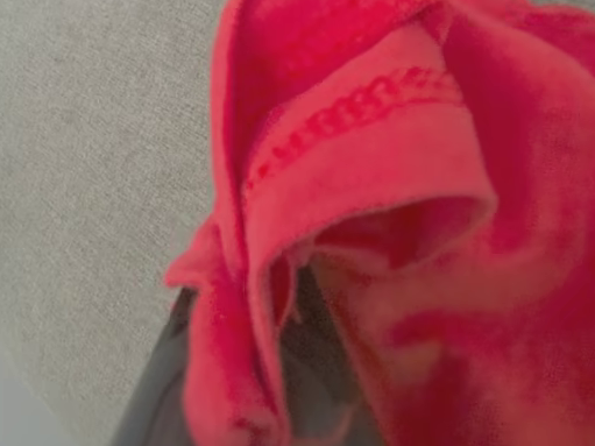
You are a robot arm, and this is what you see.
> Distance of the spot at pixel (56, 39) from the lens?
302 millimetres
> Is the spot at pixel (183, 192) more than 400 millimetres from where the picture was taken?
No
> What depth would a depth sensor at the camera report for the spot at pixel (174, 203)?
247 millimetres
